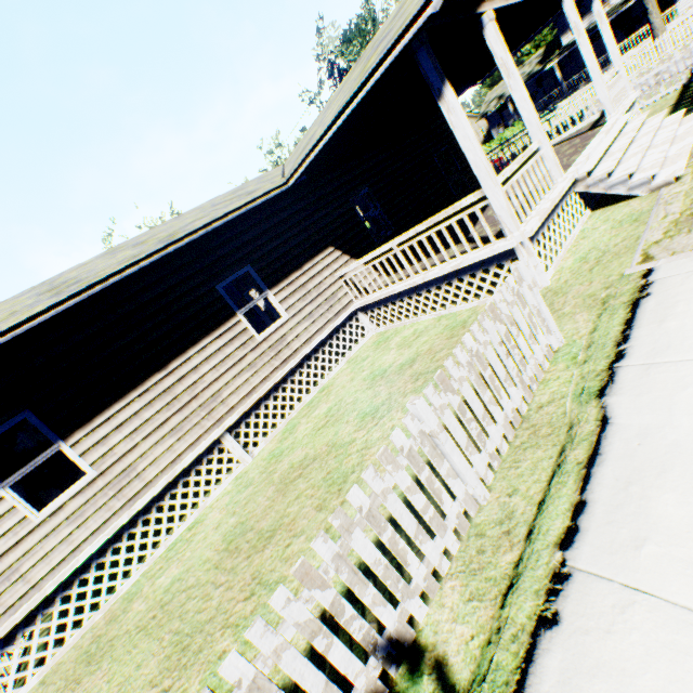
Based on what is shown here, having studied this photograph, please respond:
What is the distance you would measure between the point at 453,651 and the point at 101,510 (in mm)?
6438

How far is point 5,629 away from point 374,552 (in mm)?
6726

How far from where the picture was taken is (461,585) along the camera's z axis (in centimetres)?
285

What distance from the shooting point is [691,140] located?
733 cm

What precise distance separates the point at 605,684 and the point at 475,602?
915 millimetres

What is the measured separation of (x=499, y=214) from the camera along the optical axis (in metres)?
5.89

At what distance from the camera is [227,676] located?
1.94m

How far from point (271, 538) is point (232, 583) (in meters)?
0.70

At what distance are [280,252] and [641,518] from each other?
835 centimetres

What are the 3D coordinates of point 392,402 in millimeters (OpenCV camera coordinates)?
(816, 988, 6141)

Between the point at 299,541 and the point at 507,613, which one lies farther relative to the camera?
the point at 299,541

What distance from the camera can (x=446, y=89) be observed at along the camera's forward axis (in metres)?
5.27

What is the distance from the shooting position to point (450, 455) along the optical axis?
3164mm

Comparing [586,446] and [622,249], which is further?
[622,249]

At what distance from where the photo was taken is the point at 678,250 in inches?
186

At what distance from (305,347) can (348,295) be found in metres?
2.09

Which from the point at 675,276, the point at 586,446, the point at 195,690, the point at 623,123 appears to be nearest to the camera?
the point at 586,446

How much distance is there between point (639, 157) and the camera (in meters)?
7.14

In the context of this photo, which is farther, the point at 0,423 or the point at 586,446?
the point at 0,423

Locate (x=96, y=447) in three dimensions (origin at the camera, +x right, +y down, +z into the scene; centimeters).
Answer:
(-456, 185, 633)

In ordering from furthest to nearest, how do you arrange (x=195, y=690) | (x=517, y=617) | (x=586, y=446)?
(x=195, y=690)
(x=586, y=446)
(x=517, y=617)

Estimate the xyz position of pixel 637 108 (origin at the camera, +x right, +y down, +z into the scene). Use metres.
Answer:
(9.31, -7.61, 11.10)

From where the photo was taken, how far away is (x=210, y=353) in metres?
7.65
